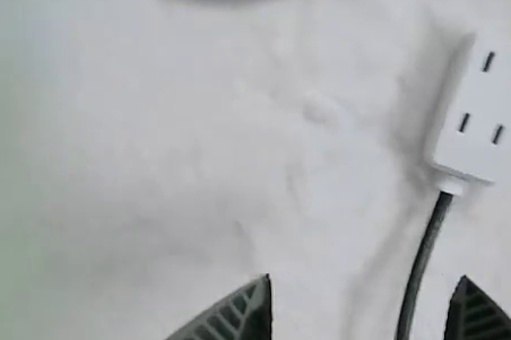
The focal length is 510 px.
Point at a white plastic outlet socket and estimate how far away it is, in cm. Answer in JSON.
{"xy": [490, 96], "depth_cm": 19.2}
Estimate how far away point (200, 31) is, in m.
0.208
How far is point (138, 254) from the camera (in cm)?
22.7
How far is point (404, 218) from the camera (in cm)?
21.0
